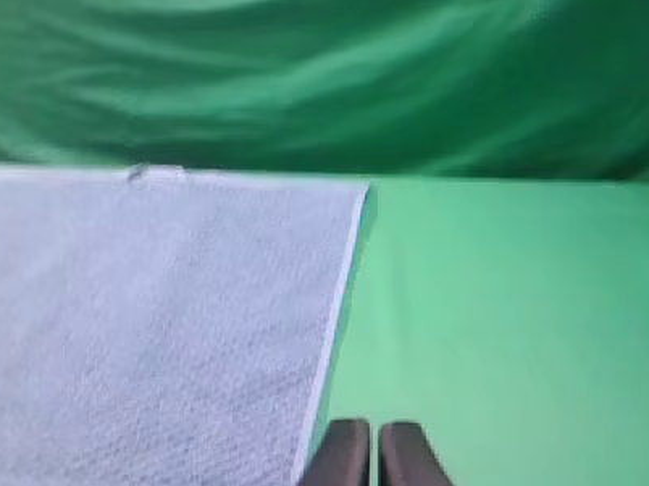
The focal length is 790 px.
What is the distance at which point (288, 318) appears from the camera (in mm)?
579

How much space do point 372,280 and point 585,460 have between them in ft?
0.70

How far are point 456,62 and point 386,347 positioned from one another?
0.902 feet

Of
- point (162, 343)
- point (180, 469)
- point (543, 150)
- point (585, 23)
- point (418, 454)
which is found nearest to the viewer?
point (418, 454)

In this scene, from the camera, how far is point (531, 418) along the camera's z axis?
0.49 metres

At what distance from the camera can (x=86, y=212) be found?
721mm

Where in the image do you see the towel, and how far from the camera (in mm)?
[79,365], 560 mm

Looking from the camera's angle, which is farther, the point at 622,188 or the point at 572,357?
the point at 622,188

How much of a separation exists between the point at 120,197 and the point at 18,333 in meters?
0.18

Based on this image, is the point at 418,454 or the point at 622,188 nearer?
the point at 418,454

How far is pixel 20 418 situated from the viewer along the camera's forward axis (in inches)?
19.84

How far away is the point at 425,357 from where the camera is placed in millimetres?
536

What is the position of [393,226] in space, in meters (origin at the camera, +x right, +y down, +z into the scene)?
(0.058, -0.014, 0.664)

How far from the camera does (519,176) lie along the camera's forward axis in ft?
2.43

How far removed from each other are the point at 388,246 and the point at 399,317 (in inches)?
3.42

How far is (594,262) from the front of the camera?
1.972 feet

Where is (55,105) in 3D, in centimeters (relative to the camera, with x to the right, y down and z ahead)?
(-26.0, -13.3, 79.3)

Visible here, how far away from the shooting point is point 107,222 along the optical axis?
0.70m
